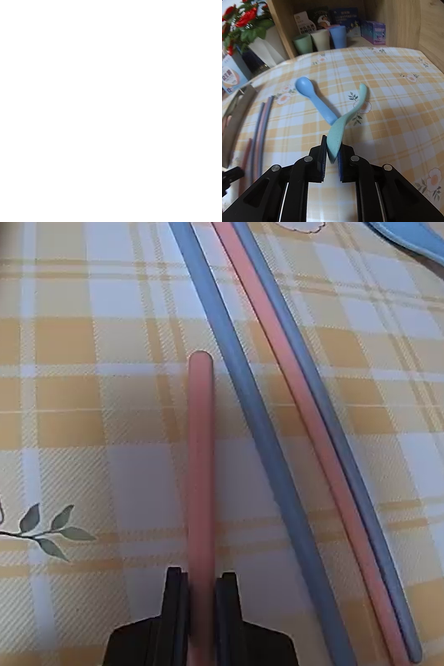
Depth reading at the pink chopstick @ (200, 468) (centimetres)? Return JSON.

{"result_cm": 14.7}

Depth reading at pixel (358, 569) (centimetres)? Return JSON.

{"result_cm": 14.9}

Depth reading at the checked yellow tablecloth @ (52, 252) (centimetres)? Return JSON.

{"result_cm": 17.2}

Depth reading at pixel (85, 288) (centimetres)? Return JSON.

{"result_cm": 16.8}

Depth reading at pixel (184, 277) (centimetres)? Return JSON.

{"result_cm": 18.5}

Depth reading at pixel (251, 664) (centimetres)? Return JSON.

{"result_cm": 8.2}

